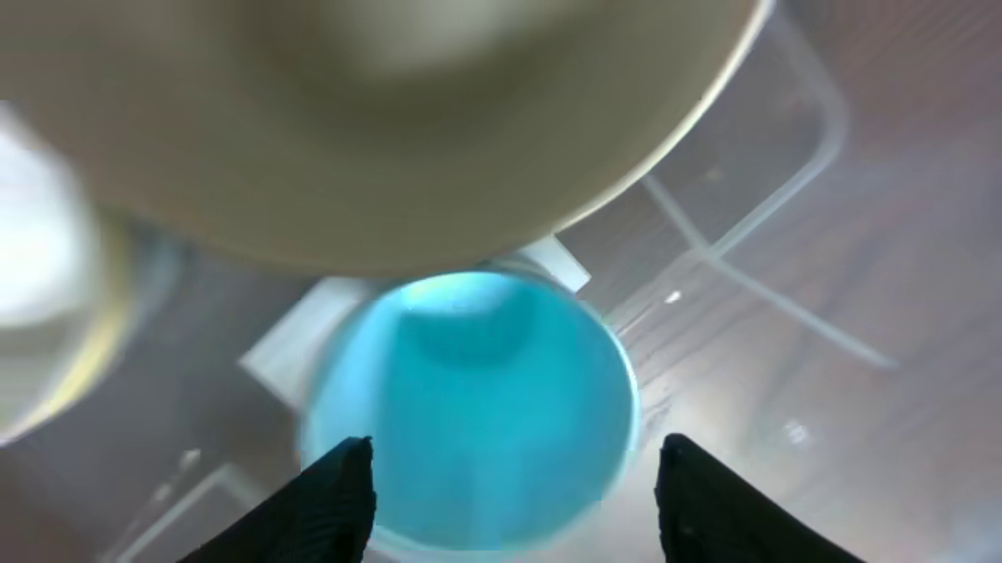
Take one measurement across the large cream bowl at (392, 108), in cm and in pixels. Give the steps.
Physical size ~ 12.1 cm
Opposite edges: (44, 138), (680, 138)
Size in pixels = 680 - 44 = 636 px
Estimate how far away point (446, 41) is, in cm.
16.3
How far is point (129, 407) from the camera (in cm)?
20.5
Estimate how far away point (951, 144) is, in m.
0.21
